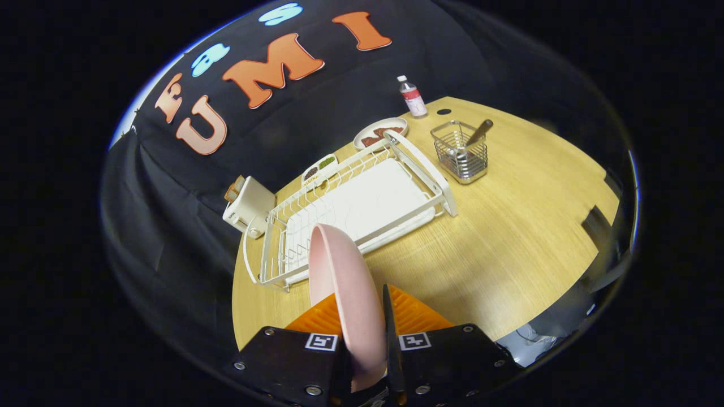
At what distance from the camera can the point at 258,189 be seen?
574 mm

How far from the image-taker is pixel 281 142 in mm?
679

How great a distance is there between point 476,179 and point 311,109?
2.127 feet

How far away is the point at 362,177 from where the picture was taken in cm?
47.7

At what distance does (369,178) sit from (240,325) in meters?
0.680

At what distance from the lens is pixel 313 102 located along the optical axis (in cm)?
57.9

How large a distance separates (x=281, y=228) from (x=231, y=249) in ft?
2.070

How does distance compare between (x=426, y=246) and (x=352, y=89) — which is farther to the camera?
(x=352, y=89)

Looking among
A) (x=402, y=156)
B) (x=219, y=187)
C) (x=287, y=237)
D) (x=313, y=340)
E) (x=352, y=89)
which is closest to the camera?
(x=313, y=340)

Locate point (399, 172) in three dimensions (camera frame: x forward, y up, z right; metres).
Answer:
(0.422, 0.105, 0.076)

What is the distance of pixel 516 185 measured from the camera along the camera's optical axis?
252 mm

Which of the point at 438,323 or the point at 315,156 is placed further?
the point at 315,156

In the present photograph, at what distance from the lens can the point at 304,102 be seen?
57.2cm

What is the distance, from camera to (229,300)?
72.7cm

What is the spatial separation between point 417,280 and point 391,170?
0.298 m

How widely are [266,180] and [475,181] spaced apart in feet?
2.803

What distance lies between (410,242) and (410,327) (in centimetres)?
22.7

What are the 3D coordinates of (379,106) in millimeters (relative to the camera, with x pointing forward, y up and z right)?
(645, 492, 53)

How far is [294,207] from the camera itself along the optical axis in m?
0.569

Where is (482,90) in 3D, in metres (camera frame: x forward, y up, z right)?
(0.549, 0.653, 0.543)

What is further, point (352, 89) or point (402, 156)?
point (352, 89)

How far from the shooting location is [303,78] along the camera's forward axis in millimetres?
490

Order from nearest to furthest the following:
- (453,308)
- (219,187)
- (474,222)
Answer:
(453,308), (474,222), (219,187)
